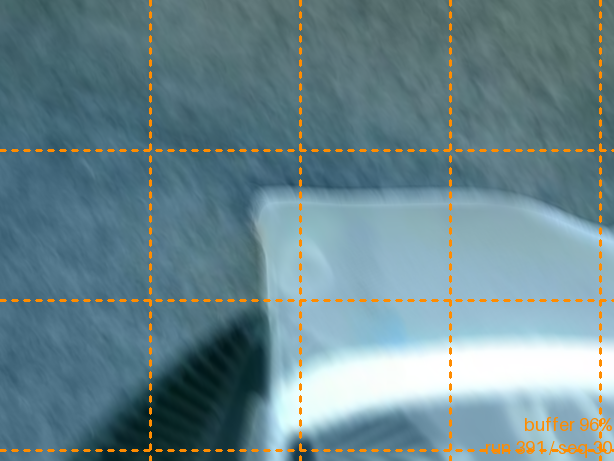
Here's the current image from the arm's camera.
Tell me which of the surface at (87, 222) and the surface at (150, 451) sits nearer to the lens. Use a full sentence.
Between the surface at (150, 451) and the surface at (87, 222), the nearer to the camera turns out to be the surface at (150, 451).
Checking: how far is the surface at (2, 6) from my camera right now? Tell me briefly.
The surface at (2, 6) sits 32.1 centimetres from the camera.
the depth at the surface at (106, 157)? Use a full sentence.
The camera is separated from the surface at (106, 157) by 30.0 centimetres.
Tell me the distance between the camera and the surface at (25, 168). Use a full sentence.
From where the picture was taken, the surface at (25, 168) is about 29.6 centimetres away.
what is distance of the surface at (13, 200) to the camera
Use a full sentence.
The camera is separated from the surface at (13, 200) by 29.1 centimetres.
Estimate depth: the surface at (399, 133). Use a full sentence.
The z-distance from the camera to the surface at (399, 133) is 31.0 centimetres.
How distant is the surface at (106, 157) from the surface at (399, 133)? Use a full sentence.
As the crow flies, the surface at (399, 133) to the surface at (106, 157) is 16.1 centimetres.
